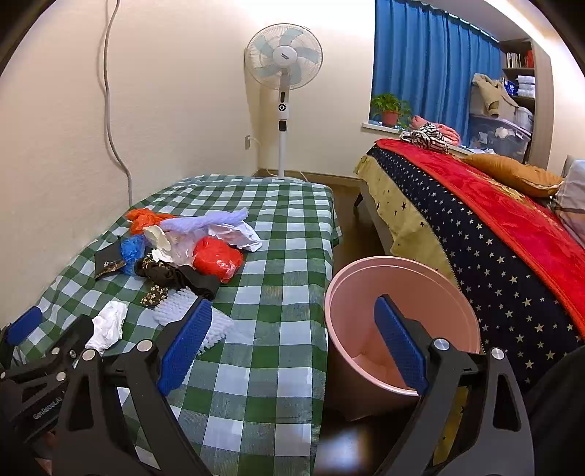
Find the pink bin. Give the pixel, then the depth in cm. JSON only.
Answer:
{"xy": [429, 299], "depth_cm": 34.2}

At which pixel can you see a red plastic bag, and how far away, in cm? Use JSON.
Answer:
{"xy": [216, 258], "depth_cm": 29.6}

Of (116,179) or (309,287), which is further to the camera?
(116,179)

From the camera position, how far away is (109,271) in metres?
0.26

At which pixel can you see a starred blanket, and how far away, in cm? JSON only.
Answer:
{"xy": [475, 249], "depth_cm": 27.4}

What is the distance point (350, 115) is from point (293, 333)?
1.56 metres

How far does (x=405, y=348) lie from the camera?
0.231 ft

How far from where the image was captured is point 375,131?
1.42 meters

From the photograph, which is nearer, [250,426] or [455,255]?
[250,426]

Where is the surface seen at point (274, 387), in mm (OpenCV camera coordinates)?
(-16, 135, 174)

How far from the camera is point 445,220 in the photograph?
1.206ft

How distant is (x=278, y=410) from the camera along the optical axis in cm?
15.5

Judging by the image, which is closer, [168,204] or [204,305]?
[204,305]

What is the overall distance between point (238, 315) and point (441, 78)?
2.65m

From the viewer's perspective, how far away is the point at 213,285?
263 mm

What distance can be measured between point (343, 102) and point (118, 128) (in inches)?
55.78

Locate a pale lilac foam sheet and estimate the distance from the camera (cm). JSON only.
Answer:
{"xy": [208, 219], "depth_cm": 32.3}

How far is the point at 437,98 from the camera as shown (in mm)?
1590

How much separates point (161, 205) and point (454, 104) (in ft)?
8.74

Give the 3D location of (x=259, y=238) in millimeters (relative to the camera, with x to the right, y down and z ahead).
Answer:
(-56, -4, 376)

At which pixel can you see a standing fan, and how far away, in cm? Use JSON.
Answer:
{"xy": [283, 58], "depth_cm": 92.0}

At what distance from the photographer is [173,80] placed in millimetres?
485
